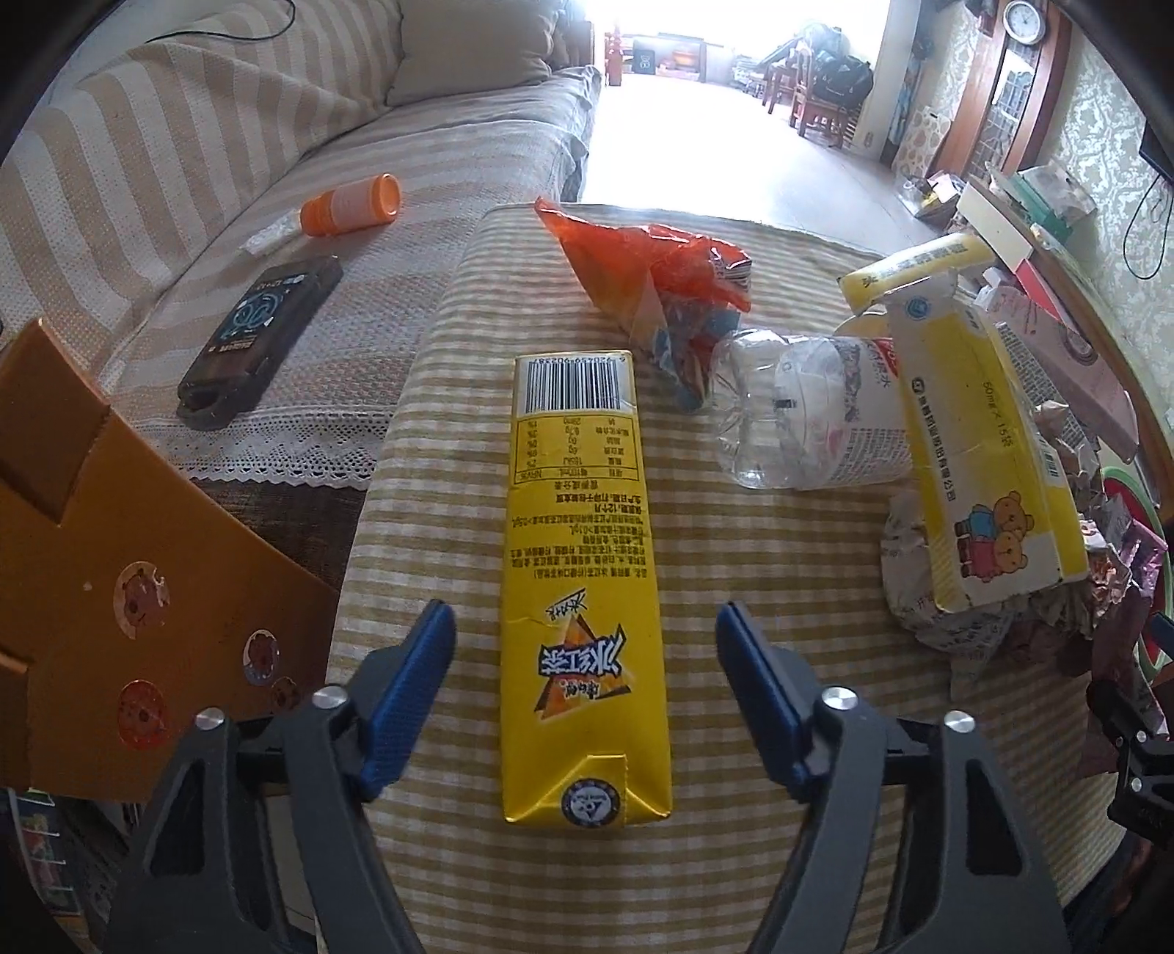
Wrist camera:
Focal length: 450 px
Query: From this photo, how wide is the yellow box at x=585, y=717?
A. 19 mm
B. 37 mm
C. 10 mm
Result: B
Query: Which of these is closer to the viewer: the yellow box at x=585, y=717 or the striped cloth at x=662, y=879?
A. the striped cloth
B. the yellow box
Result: B
